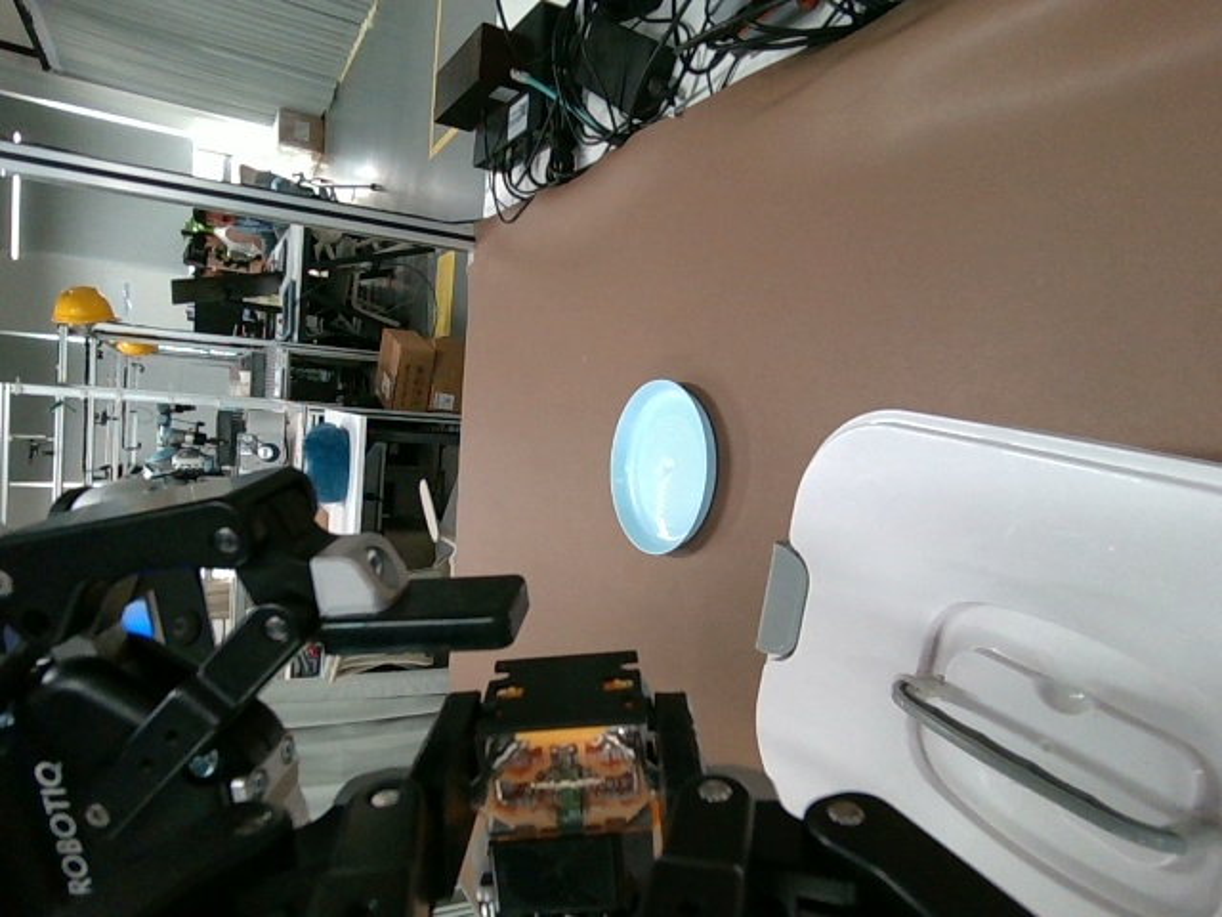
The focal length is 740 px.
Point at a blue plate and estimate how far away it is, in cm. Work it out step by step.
Location: (663, 449)
Endpoints: (663, 381), (663, 553)
Size in pixels = 553 - 381 = 172 px
Actual size ≈ 17.9 cm
Distance from the camera = focal length × actual size / size in pixels = 740 × 17.9 / 172 = 77.0 cm
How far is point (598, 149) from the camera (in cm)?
95.8
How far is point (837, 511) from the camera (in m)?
0.388
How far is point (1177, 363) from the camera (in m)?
0.388
